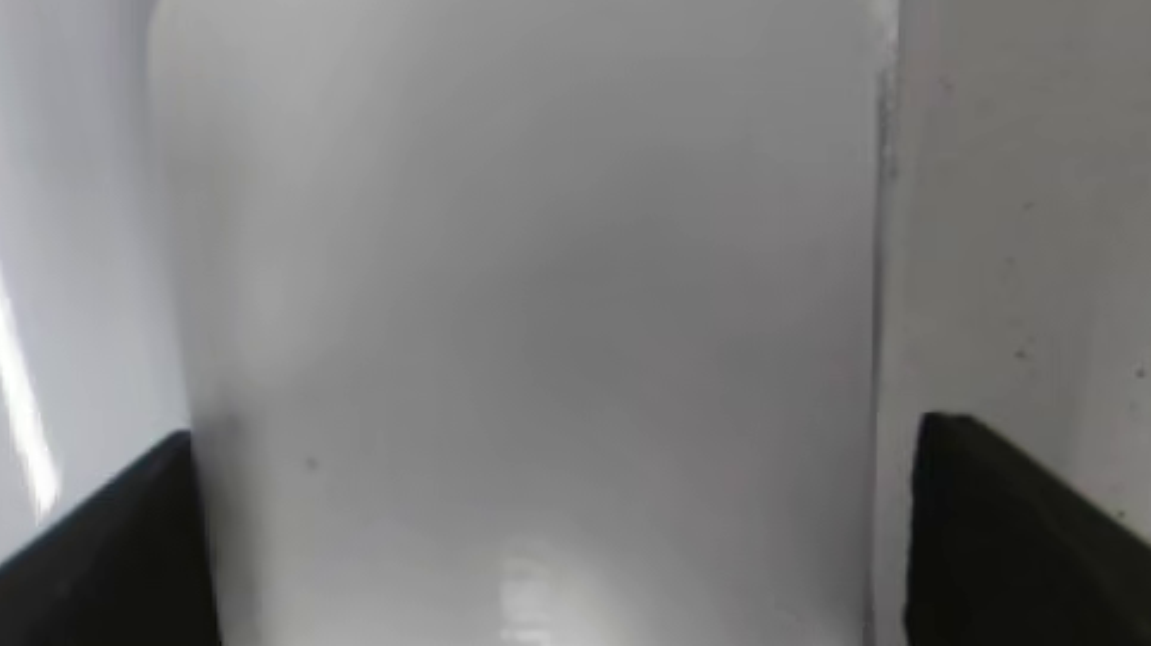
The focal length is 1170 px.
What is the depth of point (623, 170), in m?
0.102
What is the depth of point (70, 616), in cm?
8.6
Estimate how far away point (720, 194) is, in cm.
10.2
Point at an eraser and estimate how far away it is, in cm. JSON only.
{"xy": [527, 373], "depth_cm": 10.5}
